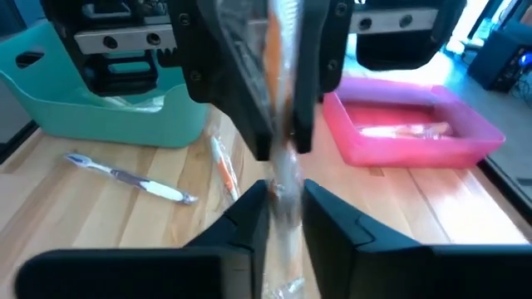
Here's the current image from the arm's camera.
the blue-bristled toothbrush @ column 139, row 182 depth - 350 millimeters
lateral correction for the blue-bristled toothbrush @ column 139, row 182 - left
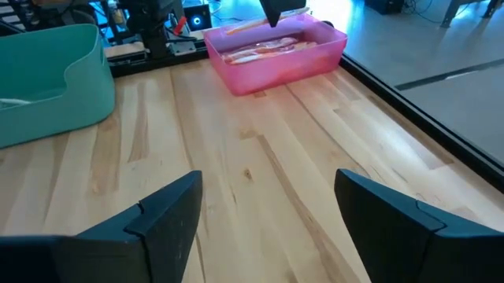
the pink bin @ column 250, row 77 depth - 462 millimeters
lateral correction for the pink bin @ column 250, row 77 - left
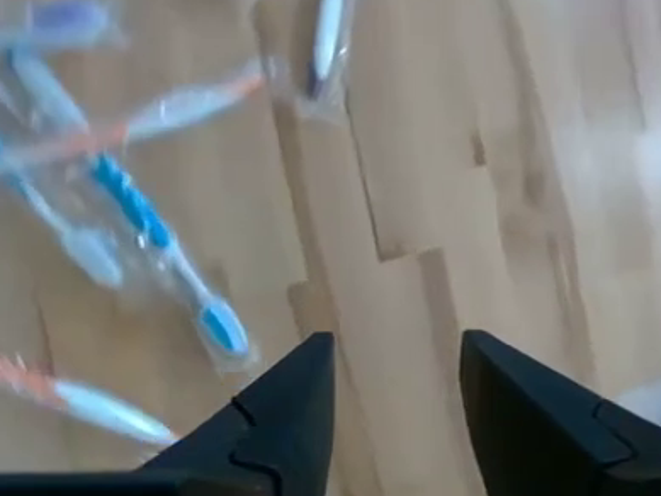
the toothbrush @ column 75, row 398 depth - 260 millimeters
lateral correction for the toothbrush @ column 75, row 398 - left
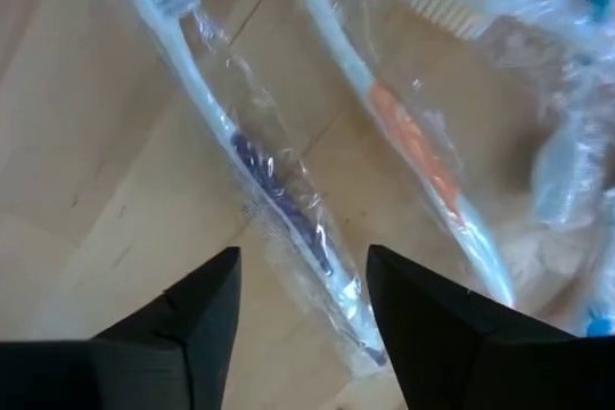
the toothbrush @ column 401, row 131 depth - 126 millimeters
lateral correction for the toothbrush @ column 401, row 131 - right
